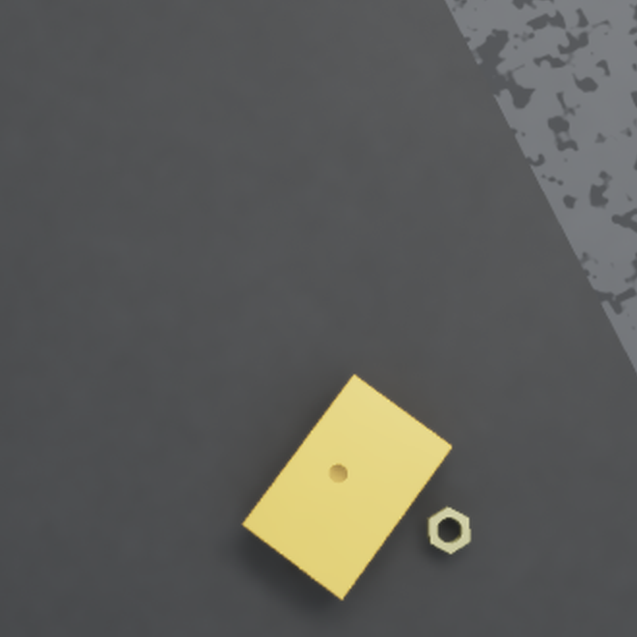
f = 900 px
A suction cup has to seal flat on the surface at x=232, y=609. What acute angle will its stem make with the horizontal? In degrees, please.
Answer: 90°
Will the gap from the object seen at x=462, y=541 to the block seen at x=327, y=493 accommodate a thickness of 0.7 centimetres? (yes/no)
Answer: yes
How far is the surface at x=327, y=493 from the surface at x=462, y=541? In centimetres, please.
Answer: 5.9 centimetres
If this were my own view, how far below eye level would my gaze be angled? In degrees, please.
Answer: 79°
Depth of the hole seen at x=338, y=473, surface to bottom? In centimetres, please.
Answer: 0.5 centimetres
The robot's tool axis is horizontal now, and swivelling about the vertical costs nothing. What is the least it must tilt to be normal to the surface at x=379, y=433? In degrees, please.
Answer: 90°
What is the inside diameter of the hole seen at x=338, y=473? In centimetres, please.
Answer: 0.7 centimetres
